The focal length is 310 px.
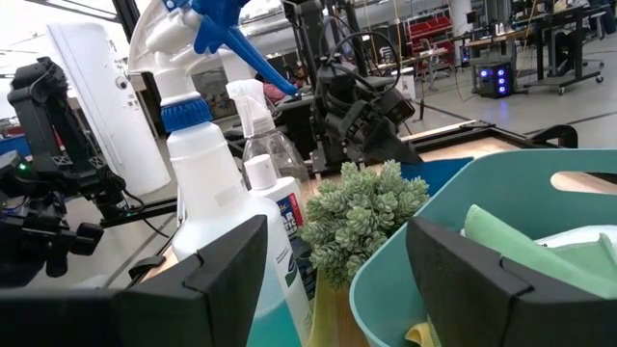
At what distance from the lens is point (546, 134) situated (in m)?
0.58

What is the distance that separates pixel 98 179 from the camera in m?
0.78

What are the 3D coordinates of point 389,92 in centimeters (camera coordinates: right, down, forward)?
(12.5, -12.9, 48.2)

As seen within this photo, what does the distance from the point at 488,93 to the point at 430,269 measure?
557.4 centimetres

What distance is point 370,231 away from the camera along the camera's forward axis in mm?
267

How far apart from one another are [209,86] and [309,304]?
220.47 inches

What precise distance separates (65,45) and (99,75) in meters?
0.46

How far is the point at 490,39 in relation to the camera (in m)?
4.59

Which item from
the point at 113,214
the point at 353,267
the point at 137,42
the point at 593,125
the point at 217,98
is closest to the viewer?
the point at 137,42

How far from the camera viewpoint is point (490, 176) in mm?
323

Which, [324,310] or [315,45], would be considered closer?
[324,310]

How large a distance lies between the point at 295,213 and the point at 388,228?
0.298 ft

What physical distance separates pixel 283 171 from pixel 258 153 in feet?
0.11

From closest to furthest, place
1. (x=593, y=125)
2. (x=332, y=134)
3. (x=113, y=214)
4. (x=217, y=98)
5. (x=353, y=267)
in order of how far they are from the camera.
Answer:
(x=353, y=267) → (x=332, y=134) → (x=113, y=214) → (x=593, y=125) → (x=217, y=98)

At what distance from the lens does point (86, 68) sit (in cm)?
388.3

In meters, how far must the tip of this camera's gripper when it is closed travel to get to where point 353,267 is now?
0.17

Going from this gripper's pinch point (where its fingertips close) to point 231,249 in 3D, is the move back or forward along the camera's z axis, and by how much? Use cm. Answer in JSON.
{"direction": "back", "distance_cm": 3.1}

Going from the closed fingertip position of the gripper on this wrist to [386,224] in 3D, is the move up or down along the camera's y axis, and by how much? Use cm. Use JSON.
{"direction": "down", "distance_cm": 2.3}

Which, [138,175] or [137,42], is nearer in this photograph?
[137,42]

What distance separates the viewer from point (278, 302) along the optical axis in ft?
0.77

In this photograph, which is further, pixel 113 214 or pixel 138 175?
pixel 138 175

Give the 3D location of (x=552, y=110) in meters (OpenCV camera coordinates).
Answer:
(2.755, -0.739, 3.518)

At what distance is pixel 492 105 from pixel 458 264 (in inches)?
199.18

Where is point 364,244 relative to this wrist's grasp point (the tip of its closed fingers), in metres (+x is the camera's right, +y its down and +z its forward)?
(0.037, 0.040, 0.157)

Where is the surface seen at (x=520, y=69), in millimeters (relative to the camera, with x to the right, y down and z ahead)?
(3166, -1589, 4672)

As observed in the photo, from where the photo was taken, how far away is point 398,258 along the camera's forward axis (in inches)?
8.98

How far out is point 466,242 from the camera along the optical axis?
3.24 inches
